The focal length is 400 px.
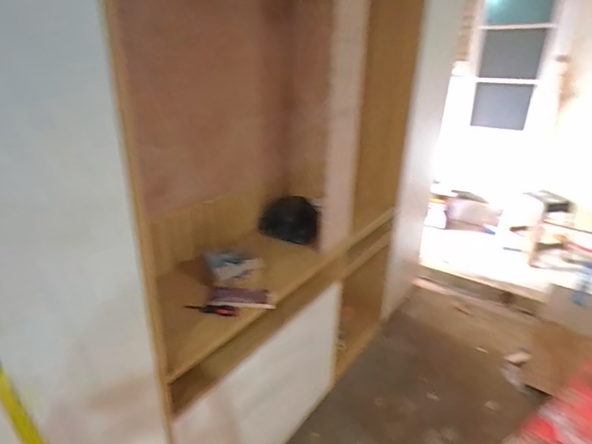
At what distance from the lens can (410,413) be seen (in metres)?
2.16

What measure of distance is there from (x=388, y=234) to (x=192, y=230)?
3.259 ft

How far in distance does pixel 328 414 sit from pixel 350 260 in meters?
0.84

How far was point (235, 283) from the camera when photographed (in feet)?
4.94

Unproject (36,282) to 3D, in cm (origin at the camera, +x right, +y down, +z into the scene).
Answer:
(-48.9, 11.3, 75.9)

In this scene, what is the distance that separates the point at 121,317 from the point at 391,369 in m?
1.96

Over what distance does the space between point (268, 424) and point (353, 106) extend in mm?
1314

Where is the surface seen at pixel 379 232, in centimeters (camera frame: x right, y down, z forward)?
(42.6, 5.6, 205.9)

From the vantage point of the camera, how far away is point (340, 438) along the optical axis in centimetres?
200.9

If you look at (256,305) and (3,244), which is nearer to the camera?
(3,244)

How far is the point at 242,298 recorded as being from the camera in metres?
1.39

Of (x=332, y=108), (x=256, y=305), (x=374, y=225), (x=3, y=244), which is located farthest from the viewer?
(x=374, y=225)

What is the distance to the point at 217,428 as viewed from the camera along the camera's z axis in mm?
1401

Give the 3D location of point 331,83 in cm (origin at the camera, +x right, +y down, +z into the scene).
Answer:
(13.2, -51.3, 149.7)

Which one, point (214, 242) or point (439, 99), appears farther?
point (439, 99)

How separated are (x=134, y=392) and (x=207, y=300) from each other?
0.50 meters

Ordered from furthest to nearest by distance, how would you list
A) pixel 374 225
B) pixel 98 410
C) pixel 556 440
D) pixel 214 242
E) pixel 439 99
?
pixel 439 99 → pixel 374 225 → pixel 214 242 → pixel 98 410 → pixel 556 440

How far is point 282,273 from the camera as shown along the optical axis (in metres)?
1.65

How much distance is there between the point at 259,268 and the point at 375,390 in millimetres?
1234

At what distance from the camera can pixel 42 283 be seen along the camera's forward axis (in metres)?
0.76

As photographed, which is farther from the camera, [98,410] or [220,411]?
[220,411]

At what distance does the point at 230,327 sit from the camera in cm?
129.8

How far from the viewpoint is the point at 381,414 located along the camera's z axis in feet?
7.03
